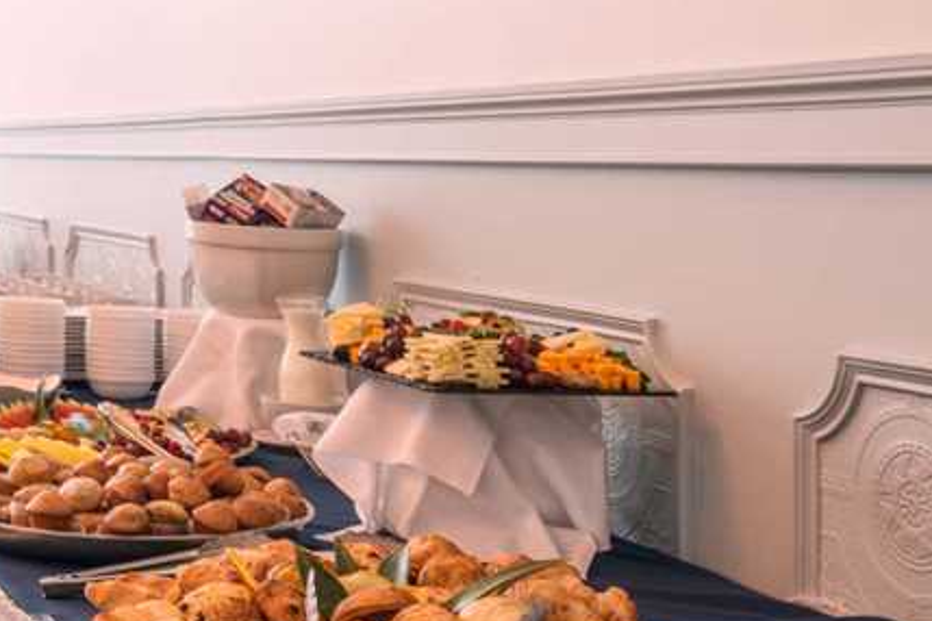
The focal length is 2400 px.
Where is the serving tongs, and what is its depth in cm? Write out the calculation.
Position in the image: (142, 565)
Endpoints: (42, 589), (268, 537)
Size in pixels = √((268 - 42)² + (589 - 537)²) = 232 px
Physical size ≈ 24.6 cm
Distance = focal length × physical size / size in pixels = 2400 × 24.6 / 232 = 254.5 cm
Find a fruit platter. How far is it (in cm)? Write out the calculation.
Position in the image: (479, 355)
Endpoints: (305, 355), (674, 394)
Size in pixels = √((674 - 305)² + (394 - 355)²) = 371 px
Physical size ≈ 42.8 cm
Distance = focal length × physical size / size in pixels = 2400 × 42.8 / 371 = 276.9 cm
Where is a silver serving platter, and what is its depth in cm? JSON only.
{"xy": [87, 541], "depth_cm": 266.5}
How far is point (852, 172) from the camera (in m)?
2.64
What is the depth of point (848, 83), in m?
2.62
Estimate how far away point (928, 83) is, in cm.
252.0
